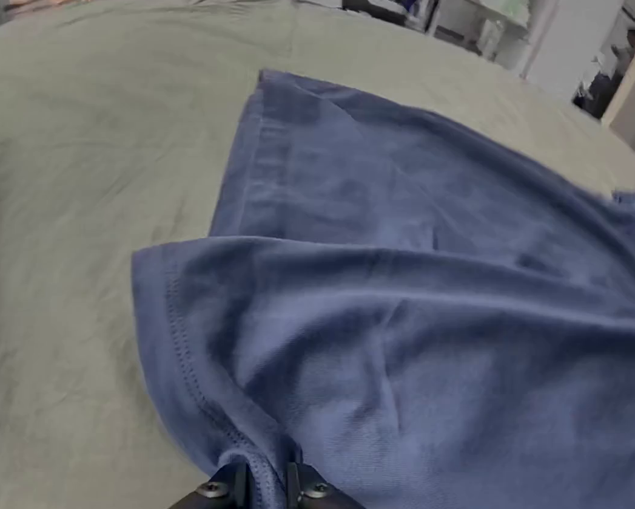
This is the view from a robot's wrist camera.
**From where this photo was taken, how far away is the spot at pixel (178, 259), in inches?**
The depth is 5.1 inches.

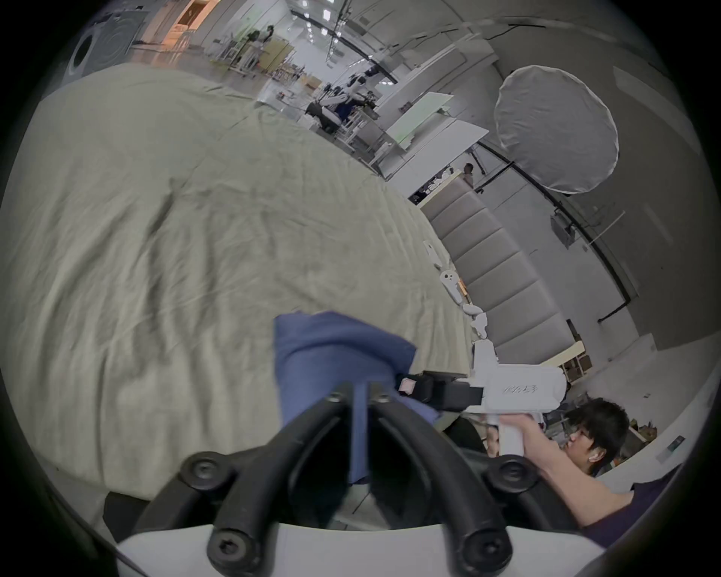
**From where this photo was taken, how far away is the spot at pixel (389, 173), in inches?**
The depth is 137.5 inches.

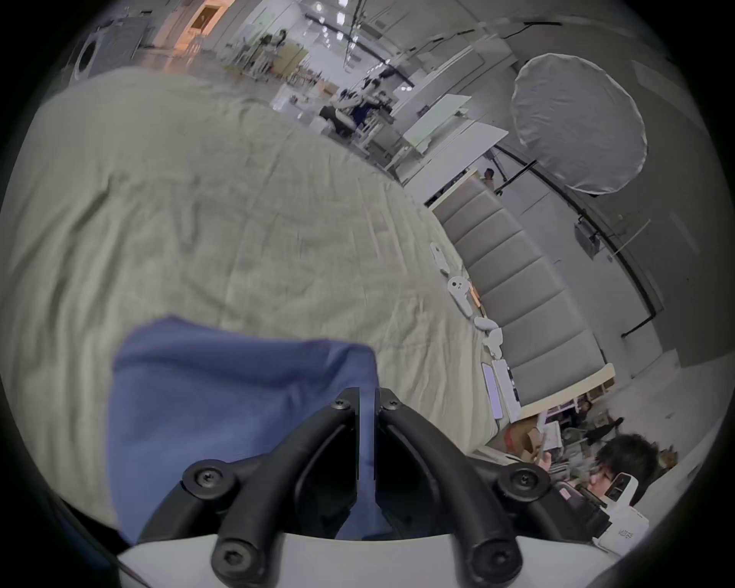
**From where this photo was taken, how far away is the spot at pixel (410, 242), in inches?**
The depth is 24.6 inches.

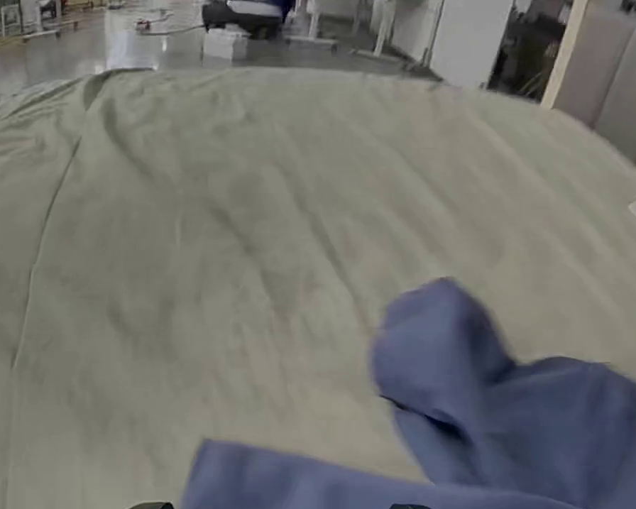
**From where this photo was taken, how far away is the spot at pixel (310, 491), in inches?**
The depth is 5.8 inches.

